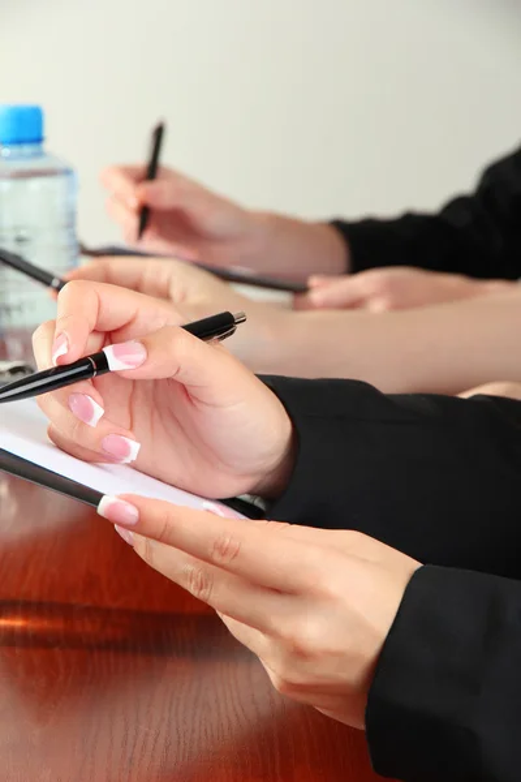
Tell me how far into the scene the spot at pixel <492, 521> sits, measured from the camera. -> Close to 888 mm.
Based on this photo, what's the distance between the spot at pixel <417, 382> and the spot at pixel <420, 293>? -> Around 347 mm, point to point.
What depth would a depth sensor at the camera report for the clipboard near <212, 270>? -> That's 1357 mm.
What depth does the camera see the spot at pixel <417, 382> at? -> About 1104 mm from the camera.
